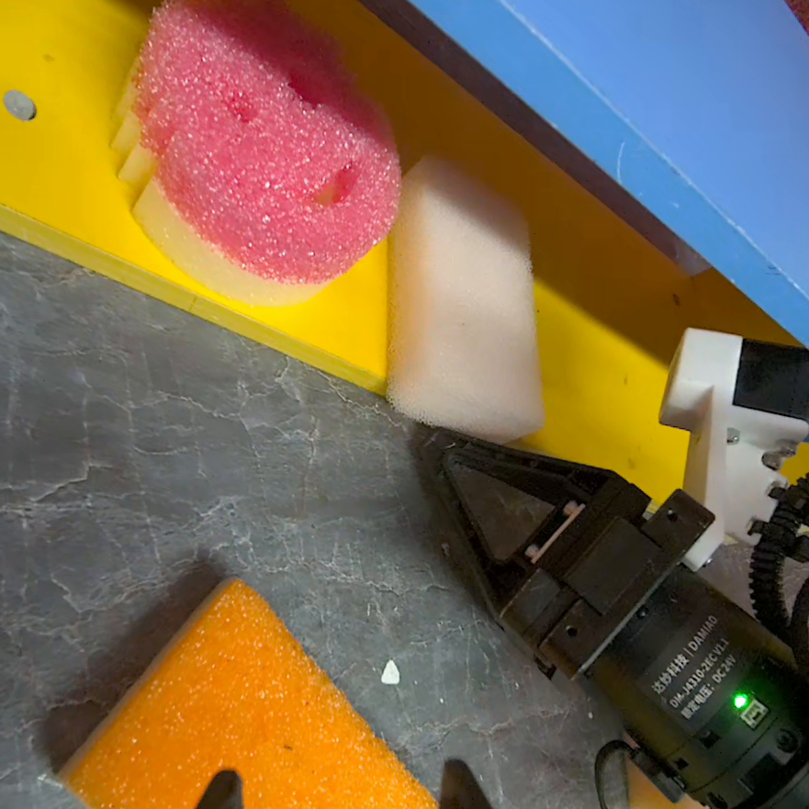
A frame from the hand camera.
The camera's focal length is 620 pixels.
**Need to know how long the off-white rectangular foam sponge at x=467, y=381 is before moving on.**
0.114 metres

**Looking at this photo, what's the depth of the pink smiley sponge at x=252, y=143?**
0.203 metres

**camera to the off-white rectangular foam sponge at x=467, y=381 distance pls**
0.260 metres

